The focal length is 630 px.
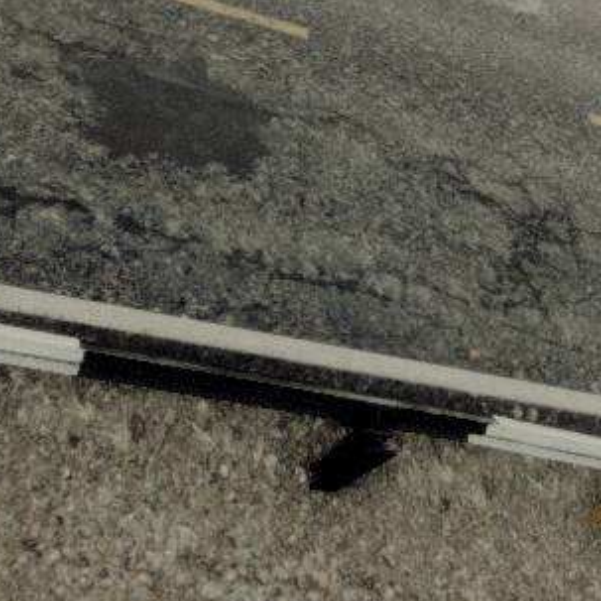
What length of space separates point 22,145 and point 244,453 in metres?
2.70

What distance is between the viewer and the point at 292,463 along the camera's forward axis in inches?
166

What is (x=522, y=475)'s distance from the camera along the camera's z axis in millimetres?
4895

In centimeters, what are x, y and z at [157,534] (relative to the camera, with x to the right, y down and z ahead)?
(-83, 133, 367)

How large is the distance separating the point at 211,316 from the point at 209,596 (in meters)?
1.70

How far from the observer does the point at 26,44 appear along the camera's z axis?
4860mm

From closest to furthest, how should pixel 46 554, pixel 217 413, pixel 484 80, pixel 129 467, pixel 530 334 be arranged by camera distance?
pixel 46 554 < pixel 129 467 < pixel 217 413 < pixel 530 334 < pixel 484 80

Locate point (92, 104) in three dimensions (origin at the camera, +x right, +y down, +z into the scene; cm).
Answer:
(-168, -158, 482)

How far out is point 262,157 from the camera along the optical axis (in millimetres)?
5259

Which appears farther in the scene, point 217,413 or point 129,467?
point 217,413

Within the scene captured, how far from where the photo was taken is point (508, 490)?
4.79 m

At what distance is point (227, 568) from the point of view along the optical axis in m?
3.74

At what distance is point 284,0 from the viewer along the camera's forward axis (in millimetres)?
6612

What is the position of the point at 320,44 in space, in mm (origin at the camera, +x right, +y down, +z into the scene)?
(183, -2643, 6404)

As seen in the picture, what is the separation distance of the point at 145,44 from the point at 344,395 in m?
3.69

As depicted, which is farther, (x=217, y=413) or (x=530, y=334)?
(x=530, y=334)

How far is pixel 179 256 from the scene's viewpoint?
4473mm

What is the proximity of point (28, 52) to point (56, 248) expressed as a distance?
6.25 feet

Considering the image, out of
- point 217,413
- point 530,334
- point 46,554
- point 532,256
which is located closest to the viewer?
point 46,554

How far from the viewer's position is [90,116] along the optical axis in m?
4.76

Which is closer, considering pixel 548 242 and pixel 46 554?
pixel 46 554

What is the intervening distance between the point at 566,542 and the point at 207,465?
259cm

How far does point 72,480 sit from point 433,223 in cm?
363
